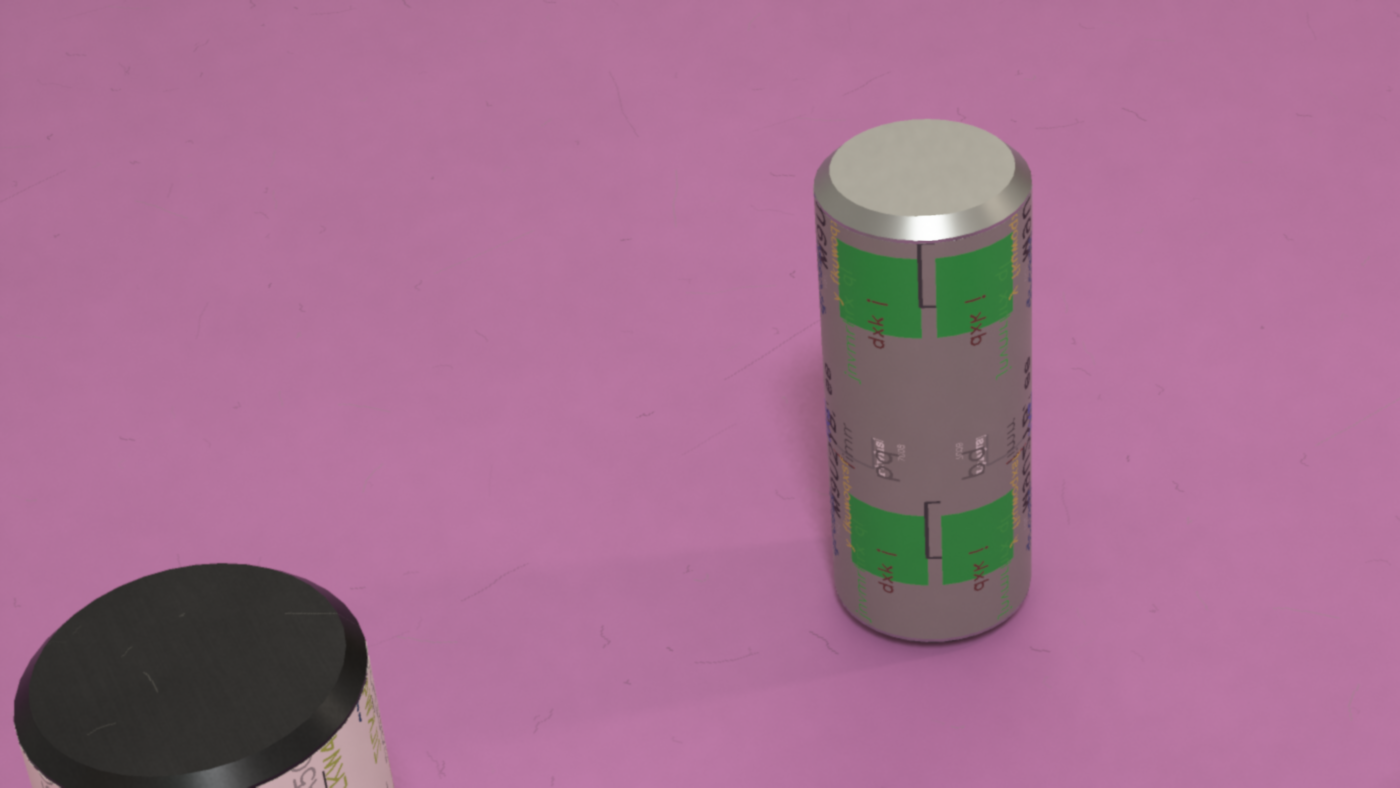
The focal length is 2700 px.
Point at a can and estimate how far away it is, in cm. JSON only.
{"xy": [927, 376], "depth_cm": 66.0}
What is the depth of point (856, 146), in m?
0.67
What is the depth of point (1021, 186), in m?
0.65
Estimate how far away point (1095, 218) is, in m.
0.88
